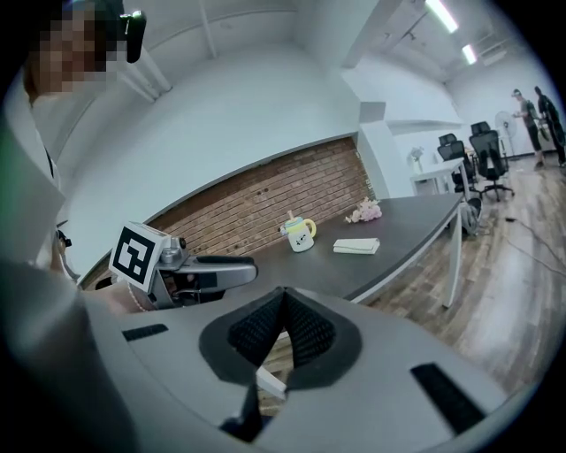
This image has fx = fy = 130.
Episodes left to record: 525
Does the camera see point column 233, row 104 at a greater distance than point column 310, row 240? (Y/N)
Y.
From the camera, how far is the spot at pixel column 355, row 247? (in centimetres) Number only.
41.6
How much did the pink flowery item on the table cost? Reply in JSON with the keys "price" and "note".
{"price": null, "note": "The photo doesn't show what it cost, so I can't tell."}
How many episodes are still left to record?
There are 525 episodes left to record.
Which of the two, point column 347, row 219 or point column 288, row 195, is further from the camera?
point column 288, row 195
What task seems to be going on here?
Someone seems to be using grippers to handle items on a dark table, though which item they are after isn't clear.
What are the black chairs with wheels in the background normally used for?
Sitting at a desk
